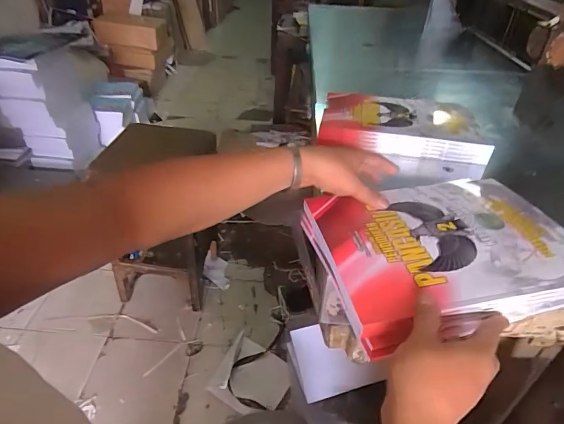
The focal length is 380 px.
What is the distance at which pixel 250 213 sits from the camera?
1.74m

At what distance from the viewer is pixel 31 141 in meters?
1.69

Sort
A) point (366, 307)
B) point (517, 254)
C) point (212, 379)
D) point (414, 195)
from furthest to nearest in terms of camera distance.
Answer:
1. point (212, 379)
2. point (414, 195)
3. point (517, 254)
4. point (366, 307)

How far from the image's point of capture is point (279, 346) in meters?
1.28

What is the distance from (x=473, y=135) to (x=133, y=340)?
114.1 centimetres

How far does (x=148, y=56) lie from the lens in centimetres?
238.5

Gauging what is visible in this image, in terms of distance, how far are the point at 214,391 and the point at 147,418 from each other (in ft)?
0.64

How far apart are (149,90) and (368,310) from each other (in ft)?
8.25

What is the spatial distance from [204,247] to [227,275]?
0.17 metres

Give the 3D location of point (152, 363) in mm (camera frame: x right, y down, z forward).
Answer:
(-410, 479, 1202)

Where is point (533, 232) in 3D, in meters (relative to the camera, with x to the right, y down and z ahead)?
(0.297, 0.024, 0.469)

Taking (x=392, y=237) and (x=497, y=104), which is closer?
(x=392, y=237)

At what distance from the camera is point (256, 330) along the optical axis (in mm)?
1319

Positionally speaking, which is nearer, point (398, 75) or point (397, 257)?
point (397, 257)

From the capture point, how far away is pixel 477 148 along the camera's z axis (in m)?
0.64

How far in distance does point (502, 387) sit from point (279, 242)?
1.03 metres

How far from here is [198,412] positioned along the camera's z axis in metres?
1.08

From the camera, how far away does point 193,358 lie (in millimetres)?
1234

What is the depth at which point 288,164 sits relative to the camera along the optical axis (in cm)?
46.5

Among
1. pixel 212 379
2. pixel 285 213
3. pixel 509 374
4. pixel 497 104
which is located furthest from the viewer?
pixel 285 213

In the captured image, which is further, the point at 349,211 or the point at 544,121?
the point at 544,121

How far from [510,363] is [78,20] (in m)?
2.66

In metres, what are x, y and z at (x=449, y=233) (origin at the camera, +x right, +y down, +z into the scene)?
(0.201, 0.025, 0.473)
